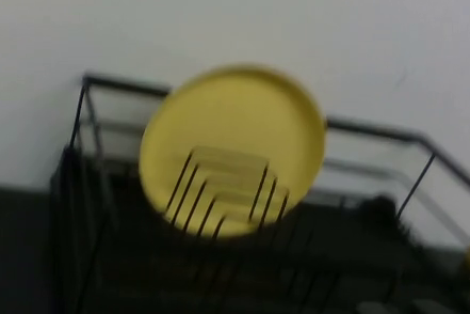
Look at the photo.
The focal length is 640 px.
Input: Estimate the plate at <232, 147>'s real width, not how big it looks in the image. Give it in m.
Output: 0.191 m, roughly.
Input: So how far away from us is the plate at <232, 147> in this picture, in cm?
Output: The depth is 65.6 cm.
